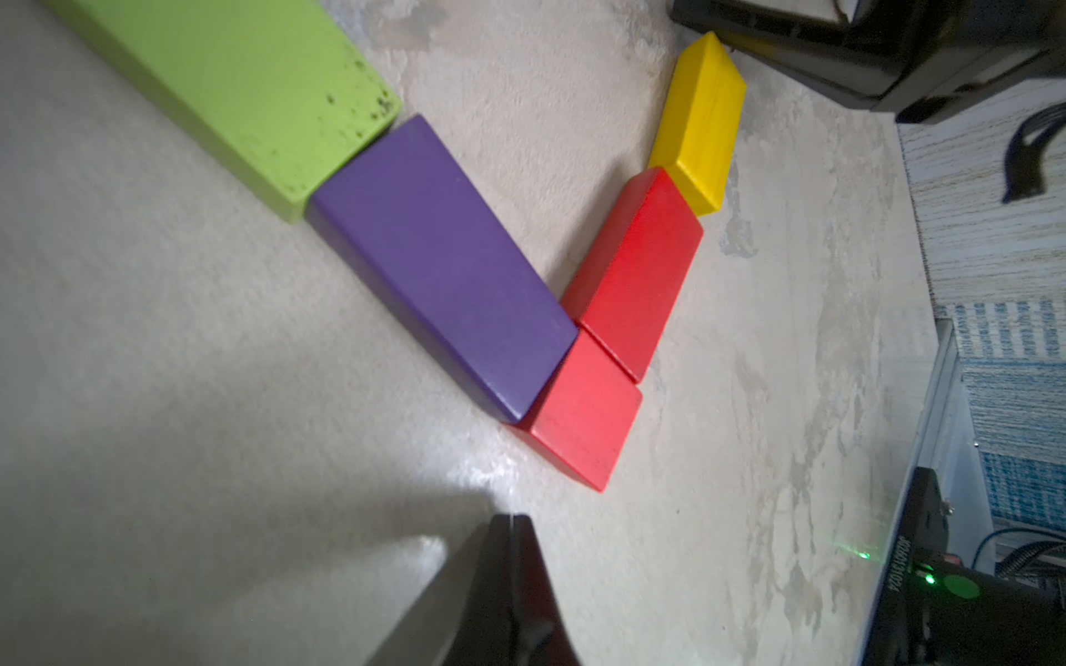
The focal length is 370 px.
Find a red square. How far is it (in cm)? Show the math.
Location: (583, 410)
Edges: (555, 464), (619, 368)
Size in pixels = √((619 - 555)² + (464 - 368)²) = 115 px
Physical size ≈ 3.0 cm
Depth = focal length · physical size / size in pixels = 370 · 3.0 / 115 = 9.7 cm
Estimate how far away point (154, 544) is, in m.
0.062
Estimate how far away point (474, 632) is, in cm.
6.1
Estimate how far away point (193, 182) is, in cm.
6.8
